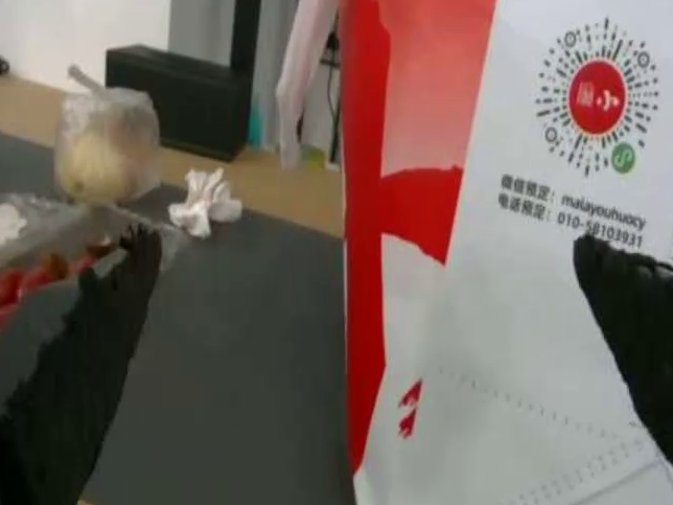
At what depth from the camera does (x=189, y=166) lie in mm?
703

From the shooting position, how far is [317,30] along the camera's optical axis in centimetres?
26.7

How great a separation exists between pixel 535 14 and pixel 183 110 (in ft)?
2.056

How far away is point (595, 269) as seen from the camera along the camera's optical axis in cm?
11.3

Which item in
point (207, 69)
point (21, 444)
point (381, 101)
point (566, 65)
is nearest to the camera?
point (21, 444)

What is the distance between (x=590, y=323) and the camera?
204 mm

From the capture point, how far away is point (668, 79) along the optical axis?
7.46 inches

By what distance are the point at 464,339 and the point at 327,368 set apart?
20.4 cm

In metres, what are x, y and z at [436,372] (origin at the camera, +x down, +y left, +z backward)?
(0.039, -0.043, -0.221)

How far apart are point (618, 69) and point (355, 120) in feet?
0.396

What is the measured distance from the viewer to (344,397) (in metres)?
0.381

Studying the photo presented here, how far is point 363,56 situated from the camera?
25.6 centimetres

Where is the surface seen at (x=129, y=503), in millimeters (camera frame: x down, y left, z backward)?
(100, 110, -267)

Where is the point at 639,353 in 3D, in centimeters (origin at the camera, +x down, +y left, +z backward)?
(1.5, -6.0, -10.2)

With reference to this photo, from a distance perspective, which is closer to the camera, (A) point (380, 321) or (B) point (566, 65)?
(B) point (566, 65)

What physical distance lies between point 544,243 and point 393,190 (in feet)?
0.217

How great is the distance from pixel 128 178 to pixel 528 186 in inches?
18.02

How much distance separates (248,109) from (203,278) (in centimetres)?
38.8

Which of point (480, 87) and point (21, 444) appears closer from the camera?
point (21, 444)

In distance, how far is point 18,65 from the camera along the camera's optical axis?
3.018 feet

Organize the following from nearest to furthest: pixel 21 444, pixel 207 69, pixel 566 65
pixel 21 444
pixel 566 65
pixel 207 69

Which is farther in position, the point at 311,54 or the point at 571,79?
the point at 311,54

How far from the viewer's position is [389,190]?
0.232 m
